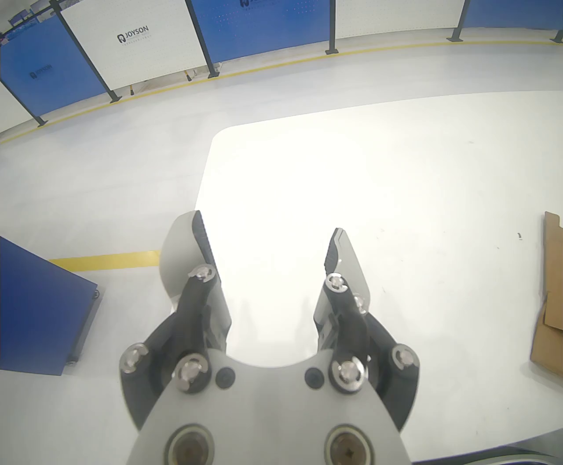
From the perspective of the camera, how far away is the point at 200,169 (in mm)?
1615

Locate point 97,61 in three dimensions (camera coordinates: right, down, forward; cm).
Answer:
(-218.0, -210.1, 236.8)

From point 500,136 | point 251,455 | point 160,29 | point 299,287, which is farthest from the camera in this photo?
point 160,29

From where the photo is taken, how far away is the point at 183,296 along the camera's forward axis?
8.3cm

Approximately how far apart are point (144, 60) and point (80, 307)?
2890 mm

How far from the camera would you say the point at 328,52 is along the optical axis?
2392 mm

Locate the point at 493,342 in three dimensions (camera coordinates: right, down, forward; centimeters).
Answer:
(23.3, 11.7, 20.2)

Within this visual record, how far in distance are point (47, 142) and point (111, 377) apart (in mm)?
3333

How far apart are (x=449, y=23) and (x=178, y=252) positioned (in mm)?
3712

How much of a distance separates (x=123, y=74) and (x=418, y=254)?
3.706m

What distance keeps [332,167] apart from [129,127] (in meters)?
2.722

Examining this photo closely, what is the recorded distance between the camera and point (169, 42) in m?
2.288

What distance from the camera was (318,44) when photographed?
2.443 metres

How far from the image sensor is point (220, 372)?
0.062 metres

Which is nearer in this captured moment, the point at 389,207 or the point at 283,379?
the point at 283,379

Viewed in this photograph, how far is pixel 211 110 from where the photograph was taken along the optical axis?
6.939ft

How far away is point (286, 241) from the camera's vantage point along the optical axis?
12.72 inches

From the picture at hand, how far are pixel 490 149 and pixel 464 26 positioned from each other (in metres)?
3.332

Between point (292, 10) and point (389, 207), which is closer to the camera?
point (389, 207)

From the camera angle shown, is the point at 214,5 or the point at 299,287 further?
the point at 214,5

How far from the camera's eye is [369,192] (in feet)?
1.142

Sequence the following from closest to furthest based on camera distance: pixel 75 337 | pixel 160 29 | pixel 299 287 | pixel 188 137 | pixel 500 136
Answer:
1. pixel 299 287
2. pixel 500 136
3. pixel 75 337
4. pixel 188 137
5. pixel 160 29

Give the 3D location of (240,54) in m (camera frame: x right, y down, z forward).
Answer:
(-0.405, -2.157, 2.465)
